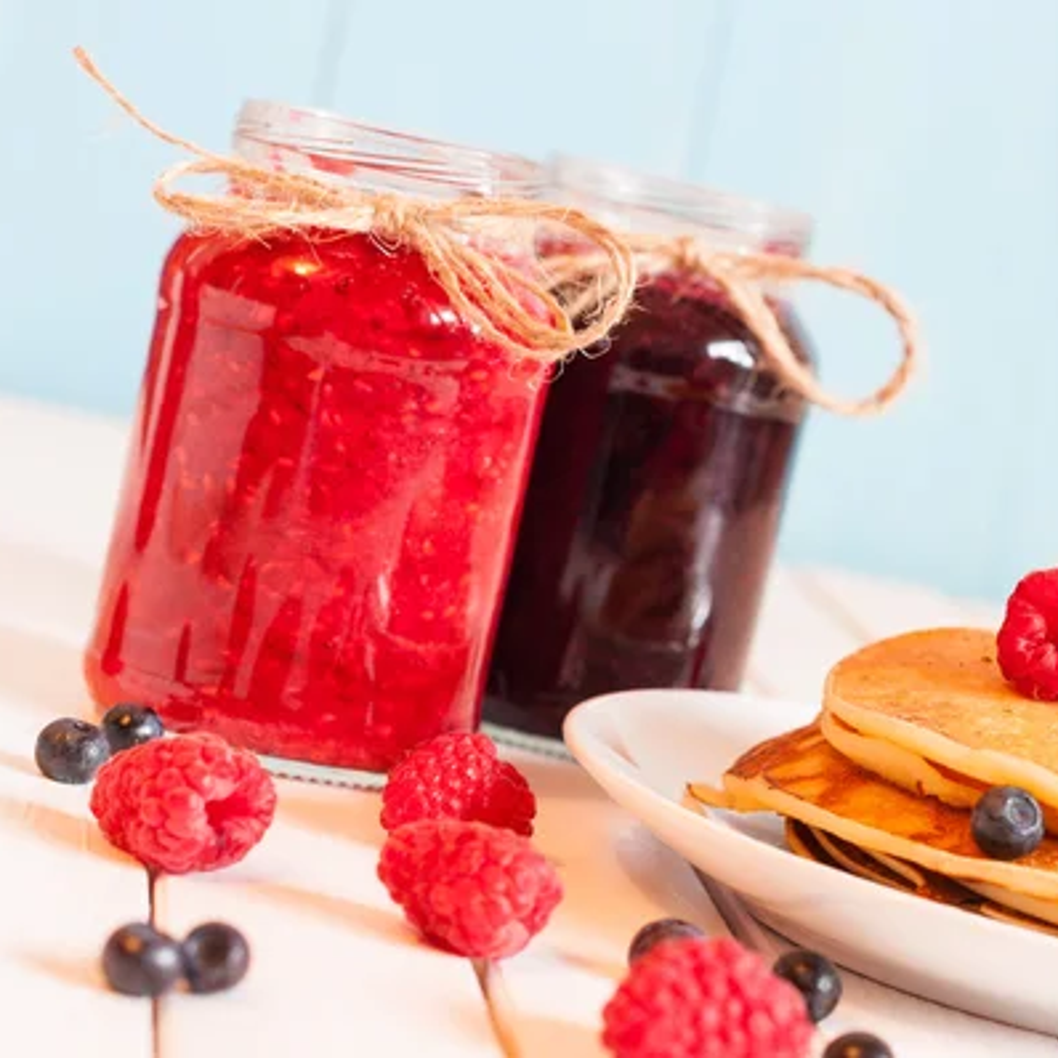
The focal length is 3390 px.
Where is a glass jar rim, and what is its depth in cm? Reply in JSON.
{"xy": [381, 152], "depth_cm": 52.8}
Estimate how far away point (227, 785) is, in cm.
47.3
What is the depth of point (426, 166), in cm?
52.8
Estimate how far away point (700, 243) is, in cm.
59.2
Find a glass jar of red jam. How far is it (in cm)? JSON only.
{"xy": [320, 471], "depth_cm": 52.0}
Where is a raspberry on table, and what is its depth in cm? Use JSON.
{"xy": [184, 804], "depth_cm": 46.5}
